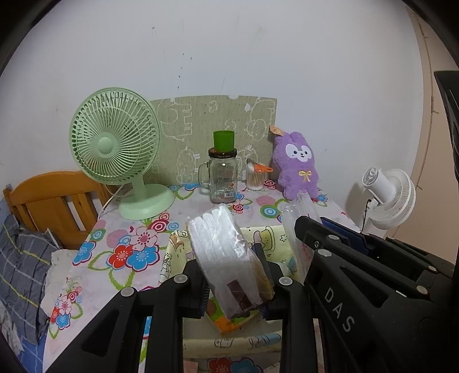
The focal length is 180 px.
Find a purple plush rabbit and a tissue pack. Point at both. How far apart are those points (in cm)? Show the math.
Purple plush rabbit: at (298, 166), depth ~ 47.6 cm
Tissue pack: at (226, 258), depth ~ 7.8 cm
Difference in the image plane ~ 23.1 cm
Depth difference = 47.6 - 7.8 = 39.8 cm
Total distance = sqrt(difference in the image plane**2 + depth difference**2) = sqrt(23.1**2 + 39.8**2) = 46.0 cm
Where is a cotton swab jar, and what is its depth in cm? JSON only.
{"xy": [255, 178], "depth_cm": 52.3}
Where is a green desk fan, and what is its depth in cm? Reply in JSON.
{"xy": [114, 143], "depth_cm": 26.8}
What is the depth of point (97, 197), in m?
0.531
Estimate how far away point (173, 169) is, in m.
0.554
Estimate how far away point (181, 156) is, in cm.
53.7
